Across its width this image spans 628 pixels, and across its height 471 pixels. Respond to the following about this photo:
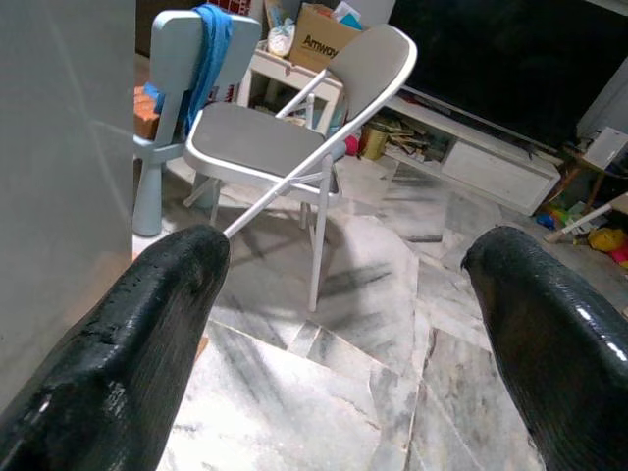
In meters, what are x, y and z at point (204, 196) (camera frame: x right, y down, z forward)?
(-0.375, -0.117, 1.369)

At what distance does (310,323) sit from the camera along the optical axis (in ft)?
3.699

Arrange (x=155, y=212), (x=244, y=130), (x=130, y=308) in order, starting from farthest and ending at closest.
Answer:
1. (x=155, y=212)
2. (x=244, y=130)
3. (x=130, y=308)

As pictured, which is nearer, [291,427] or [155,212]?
[291,427]

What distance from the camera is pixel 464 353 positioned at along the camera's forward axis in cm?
122.3

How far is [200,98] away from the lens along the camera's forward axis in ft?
3.330

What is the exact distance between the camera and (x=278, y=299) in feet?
3.789

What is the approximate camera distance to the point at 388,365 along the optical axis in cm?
109.5

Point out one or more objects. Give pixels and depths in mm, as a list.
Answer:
- grey folding chair [284, 136]: 1074 mm

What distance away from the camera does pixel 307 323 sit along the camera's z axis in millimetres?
1123

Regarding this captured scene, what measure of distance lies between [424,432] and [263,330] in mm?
471

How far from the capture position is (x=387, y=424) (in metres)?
0.954

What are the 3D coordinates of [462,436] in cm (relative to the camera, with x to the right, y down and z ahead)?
(37.2, 51.4, 99.4)

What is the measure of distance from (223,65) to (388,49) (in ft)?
1.427

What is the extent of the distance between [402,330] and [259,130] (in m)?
0.722

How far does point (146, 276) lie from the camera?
0.234 feet

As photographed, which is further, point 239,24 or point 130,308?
point 239,24

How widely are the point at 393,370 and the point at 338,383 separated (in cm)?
18.1
